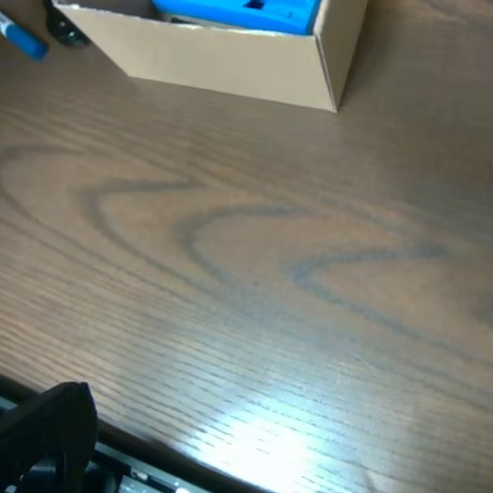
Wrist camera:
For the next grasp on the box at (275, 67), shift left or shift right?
left
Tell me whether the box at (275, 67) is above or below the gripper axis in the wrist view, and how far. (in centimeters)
up: 5.6
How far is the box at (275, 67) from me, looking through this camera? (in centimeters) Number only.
30.5
